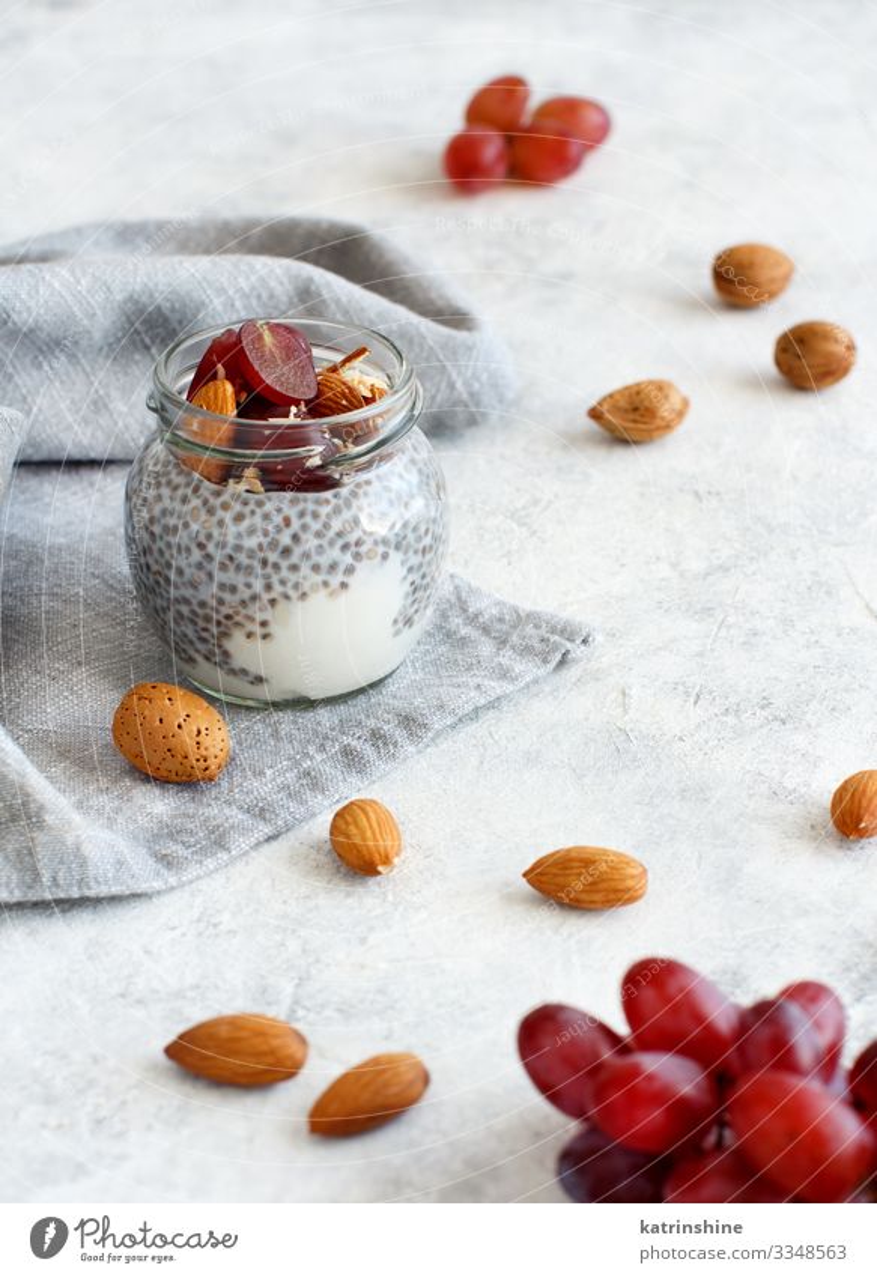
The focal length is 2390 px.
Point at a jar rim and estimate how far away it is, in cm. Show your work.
Position in the image: (306, 421)
Opposite edges: (152, 373), (414, 376)
Span in the image = sqrt((414 - 152)^2 + (376 - 373)^2) = 262 px
Actual span ≈ 5.3 cm
Depth = focal length * actual span / span in the image = 2390 * 5.3 / 262 = 48.3 cm
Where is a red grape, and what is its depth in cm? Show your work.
Position in the image: (652, 1100)
Opposite edges: (594, 1097), (716, 1103)
Span in the image = sqrt((716 - 594)^2 + (1103 - 1097)^2) = 122 px
Actual span ≈ 2.0 cm
Depth = focal length * actual span / span in the image = 2390 * 2.0 / 122 = 39.2 cm
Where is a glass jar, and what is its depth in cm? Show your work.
Position in the image: (288, 533)
Opposite edges: (251, 701), (333, 325)
Span in the image = sqrt((333 - 251)^2 + (701 - 325)^2) = 385 px
Actual span ≈ 7.8 cm
Depth = focal length * actual span / span in the image = 2390 * 7.8 / 385 = 48.4 cm
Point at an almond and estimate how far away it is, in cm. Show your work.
Position in the image: (239, 1050)
Opposite edges: (164, 1049), (306, 1050)
Span in the image = sqrt((306 - 164)^2 + (1050 - 1049)^2) = 142 px
Actual span ≈ 2.5 cm
Depth = focal length * actual span / span in the image = 2390 * 2.5 / 142 = 42.1 cm
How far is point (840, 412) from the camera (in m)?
0.619
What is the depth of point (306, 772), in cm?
48.7
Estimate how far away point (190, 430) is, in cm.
48.1
